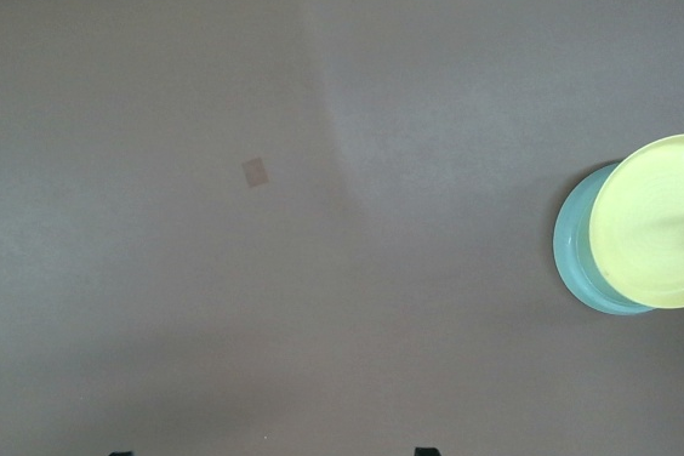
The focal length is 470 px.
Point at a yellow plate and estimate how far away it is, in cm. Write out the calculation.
Position in the image: (651, 221)
Endpoints: (640, 149), (640, 302)
Size in the image = 302 - 149 = 153 px
Physical size ~ 15.4 cm
Depth = focal length * physical size / size in the image = 470 * 15.4 / 153 = 47.3 cm
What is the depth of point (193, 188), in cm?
54.3
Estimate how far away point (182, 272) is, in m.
0.553
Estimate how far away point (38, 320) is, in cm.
55.8
